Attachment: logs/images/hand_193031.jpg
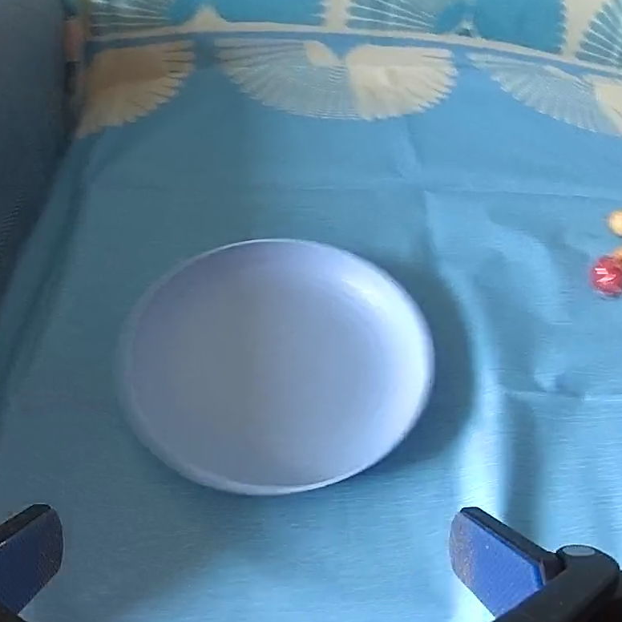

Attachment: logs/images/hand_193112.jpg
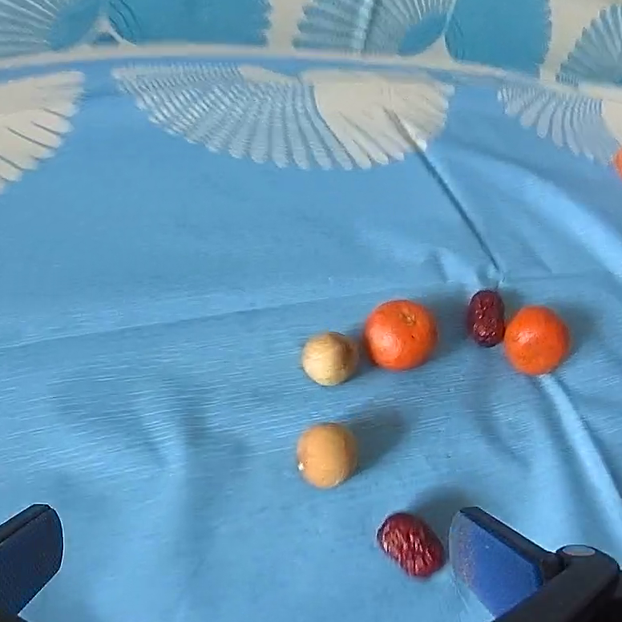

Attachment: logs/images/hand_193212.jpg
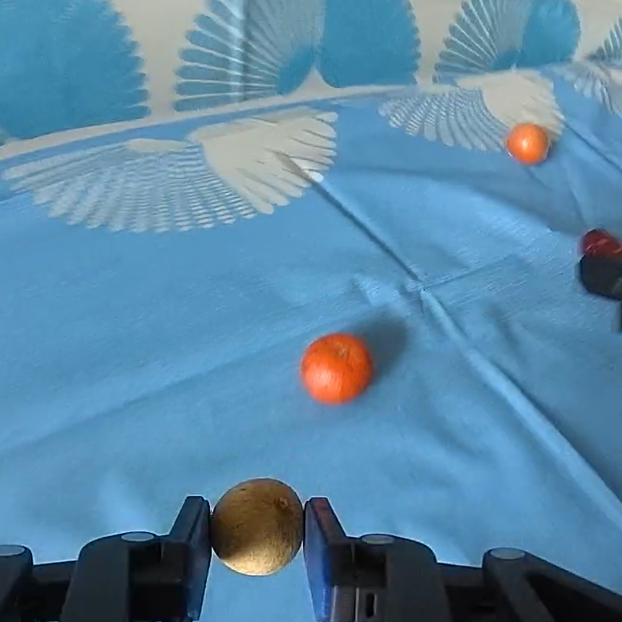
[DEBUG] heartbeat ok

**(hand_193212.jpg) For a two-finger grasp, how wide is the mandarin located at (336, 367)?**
0.037 meters

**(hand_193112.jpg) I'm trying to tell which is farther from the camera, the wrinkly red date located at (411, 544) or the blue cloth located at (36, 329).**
the blue cloth

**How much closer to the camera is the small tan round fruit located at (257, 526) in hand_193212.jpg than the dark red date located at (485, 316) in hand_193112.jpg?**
0.174 meters

